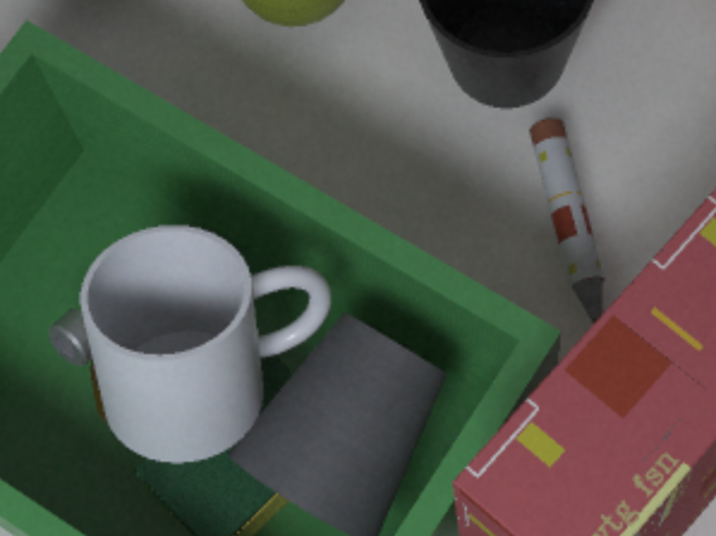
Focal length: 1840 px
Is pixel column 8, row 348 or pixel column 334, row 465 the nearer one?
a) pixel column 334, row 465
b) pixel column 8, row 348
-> a
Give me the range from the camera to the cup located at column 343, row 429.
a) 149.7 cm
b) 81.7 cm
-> b
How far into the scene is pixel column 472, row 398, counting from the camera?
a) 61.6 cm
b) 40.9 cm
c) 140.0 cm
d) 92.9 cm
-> d
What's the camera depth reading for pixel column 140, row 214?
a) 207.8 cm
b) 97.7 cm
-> b
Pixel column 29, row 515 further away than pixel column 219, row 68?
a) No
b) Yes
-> a
